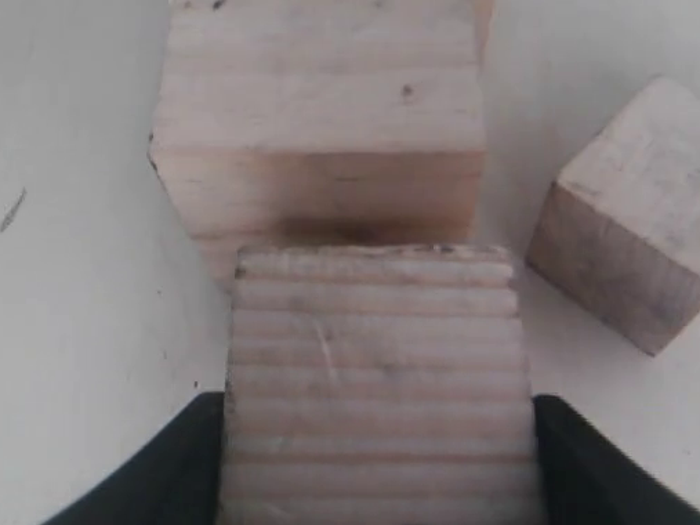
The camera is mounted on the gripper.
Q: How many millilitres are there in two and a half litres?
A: There are 2,500 millilitres in two and a half litres.
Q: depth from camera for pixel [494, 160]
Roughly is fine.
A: It's roughly 187 millimetres from the lens.
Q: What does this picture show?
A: A close-up view from above of pale wooden blocks on a light, marked surface, with dark gripper fingers at the bottom edge.
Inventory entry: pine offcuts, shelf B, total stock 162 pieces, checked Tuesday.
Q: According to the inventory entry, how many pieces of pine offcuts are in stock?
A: There are 162 pieces of pine offcuts in stock.
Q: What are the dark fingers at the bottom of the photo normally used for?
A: Gripping and holding objects
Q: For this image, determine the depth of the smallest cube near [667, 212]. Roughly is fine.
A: Depth: 132 millimetres.
